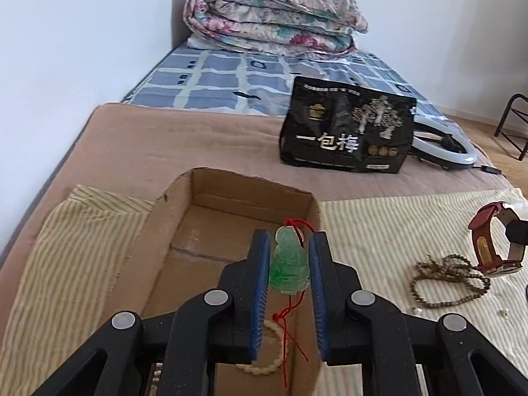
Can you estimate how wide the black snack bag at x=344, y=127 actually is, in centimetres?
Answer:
It's about 14.8 centimetres across.
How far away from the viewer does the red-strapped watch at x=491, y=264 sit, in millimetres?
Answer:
165 millimetres.
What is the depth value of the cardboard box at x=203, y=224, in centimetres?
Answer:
The depth is 36.4 centimetres.
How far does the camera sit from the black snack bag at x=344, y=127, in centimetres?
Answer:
Around 51.0 centimetres.
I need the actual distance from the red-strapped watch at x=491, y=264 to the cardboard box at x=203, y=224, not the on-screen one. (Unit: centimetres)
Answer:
Estimated: 31.7 centimetres.
